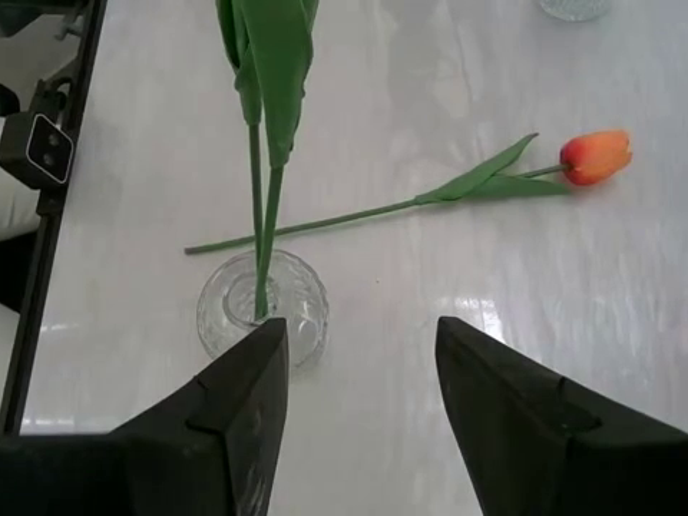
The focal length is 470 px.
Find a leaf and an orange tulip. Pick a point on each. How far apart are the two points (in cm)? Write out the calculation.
Leaf: pixel (505, 187), depth ≈ 33.0 cm
Orange tulip: pixel (594, 152), depth ≈ 31.4 cm
Offset across the image ≈ 5.9 cm
Depth offset = 33.0 − 31.4 = 1.6 cm
Total distance = √(offset across the image² + depth offset²) = √(5.9² + 1.6²) = 6.1 cm
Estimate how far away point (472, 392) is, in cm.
8.6
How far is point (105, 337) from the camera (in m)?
0.33
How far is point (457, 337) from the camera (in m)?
0.09
